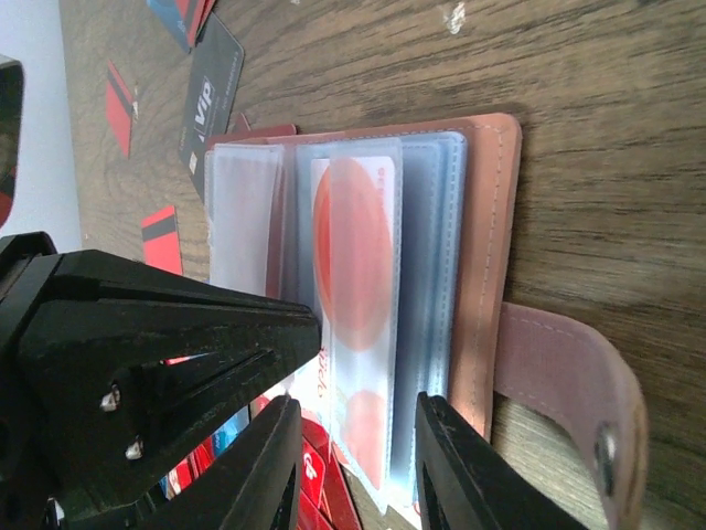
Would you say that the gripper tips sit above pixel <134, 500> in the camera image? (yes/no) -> Yes.
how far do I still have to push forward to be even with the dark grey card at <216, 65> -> 6.0 in.
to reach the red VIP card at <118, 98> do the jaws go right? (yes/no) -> No.
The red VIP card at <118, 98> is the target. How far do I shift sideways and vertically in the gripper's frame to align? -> Left by 8.0 in; up by 1.8 in.
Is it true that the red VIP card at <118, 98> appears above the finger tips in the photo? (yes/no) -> Yes.
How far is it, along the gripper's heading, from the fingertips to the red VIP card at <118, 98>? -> 12.4 in.
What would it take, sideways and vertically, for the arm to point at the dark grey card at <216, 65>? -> Left by 2.7 in; up by 2.8 in.
